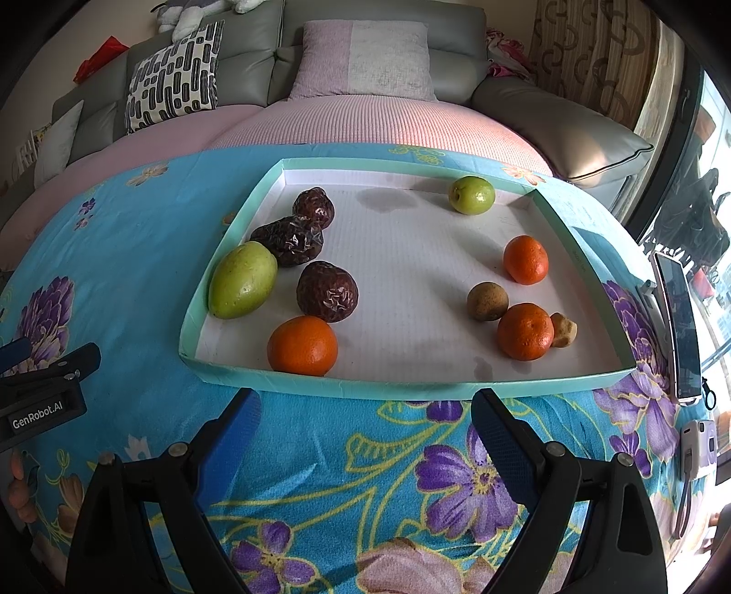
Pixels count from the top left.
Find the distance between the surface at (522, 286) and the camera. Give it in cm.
19.9 cm
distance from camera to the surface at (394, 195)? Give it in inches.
10.4 in
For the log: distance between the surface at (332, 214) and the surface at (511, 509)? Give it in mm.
236 mm
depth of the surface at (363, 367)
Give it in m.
0.156 m
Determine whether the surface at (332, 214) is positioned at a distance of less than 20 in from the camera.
yes
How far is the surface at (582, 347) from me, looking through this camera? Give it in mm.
167 mm
